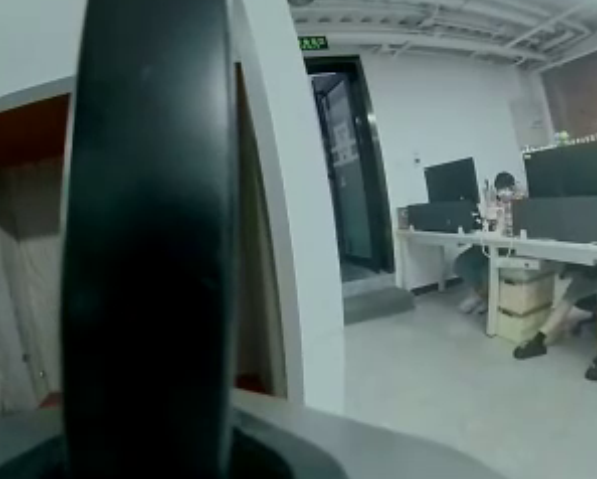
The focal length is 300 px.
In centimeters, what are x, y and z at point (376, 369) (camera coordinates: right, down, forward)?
(59.7, 91.2, 223.5)

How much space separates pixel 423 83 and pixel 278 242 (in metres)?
3.946

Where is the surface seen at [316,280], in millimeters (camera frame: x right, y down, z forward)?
(19, 43, 333)

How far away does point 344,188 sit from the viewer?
3.639 metres

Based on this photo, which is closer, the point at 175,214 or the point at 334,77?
the point at 175,214

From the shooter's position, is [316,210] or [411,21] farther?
[411,21]

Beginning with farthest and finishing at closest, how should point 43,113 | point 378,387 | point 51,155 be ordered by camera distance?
point 378,387, point 51,155, point 43,113

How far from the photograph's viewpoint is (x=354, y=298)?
3201 millimetres

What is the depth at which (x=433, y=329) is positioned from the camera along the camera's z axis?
2.741 metres

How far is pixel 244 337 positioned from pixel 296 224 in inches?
4.97

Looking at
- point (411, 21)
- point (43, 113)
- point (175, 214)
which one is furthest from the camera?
point (411, 21)

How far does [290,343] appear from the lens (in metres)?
0.187

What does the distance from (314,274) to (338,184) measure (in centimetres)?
348.7

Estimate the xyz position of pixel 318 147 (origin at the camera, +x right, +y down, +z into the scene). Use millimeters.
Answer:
(24, -95, 326)

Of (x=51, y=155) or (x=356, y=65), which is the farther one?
(x=356, y=65)

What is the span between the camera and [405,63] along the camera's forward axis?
131.20 inches

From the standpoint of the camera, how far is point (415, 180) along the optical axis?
3369 millimetres

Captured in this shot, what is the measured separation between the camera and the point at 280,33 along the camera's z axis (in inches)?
12.22

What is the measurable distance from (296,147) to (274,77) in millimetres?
80

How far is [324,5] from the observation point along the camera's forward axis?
2.384m

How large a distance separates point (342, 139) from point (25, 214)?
3.564 m

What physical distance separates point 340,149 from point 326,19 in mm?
1406

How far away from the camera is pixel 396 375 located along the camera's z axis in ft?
7.085
